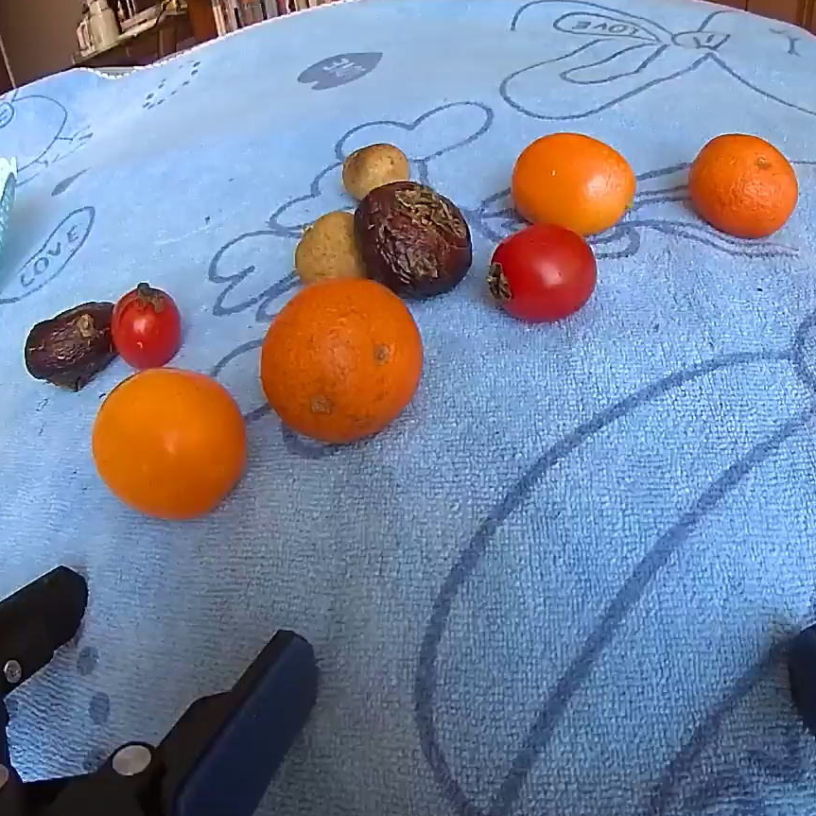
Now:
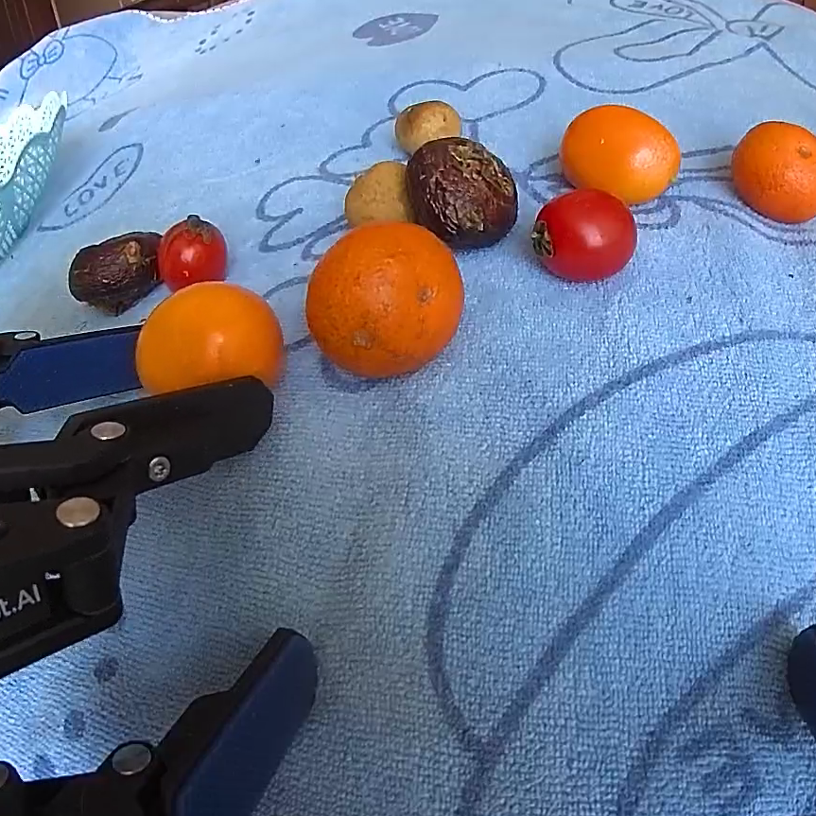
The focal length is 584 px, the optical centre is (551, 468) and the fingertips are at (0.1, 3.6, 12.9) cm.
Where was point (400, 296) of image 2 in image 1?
[356, 357]
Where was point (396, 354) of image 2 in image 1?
[357, 417]
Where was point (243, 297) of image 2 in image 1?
[195, 384]
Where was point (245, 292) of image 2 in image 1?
[197, 377]
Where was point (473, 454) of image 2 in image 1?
[445, 516]
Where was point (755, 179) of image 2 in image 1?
[714, 196]
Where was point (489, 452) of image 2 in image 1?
[461, 512]
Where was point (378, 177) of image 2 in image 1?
[327, 230]
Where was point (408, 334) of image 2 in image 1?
[368, 396]
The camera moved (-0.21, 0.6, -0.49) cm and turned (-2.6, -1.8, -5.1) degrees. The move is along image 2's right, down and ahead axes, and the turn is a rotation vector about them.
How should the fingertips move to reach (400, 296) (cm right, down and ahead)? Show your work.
Match in image 1: (356, 357)
Lens distortion: too large to triangulate
Depth ≈ 12.6 cm
Right of the camera ≈ -3.4 cm
Down from the camera ≈ -3.9 cm
Offset = (right, down, depth) − fingertips = (-3.4, -3.9, 12.6) − (0.1, 3.6, 12.9) = (-3.5, -7.5, -0.3) cm
Between the fingers? no
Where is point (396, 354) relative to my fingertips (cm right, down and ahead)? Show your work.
Match in image 1: (357, 417)
Lens distortion: too large to triangulate
Depth ≈ 13.3 cm
Right of the camera ≈ -3.7 cm
Down from the camera ≈ -2.7 cm
Offset = (right, down, depth) − fingertips = (-3.7, -2.7, 13.3) − (0.1, 3.6, 12.9) = (-3.8, -6.3, 0.4) cm
Between the fingers? no
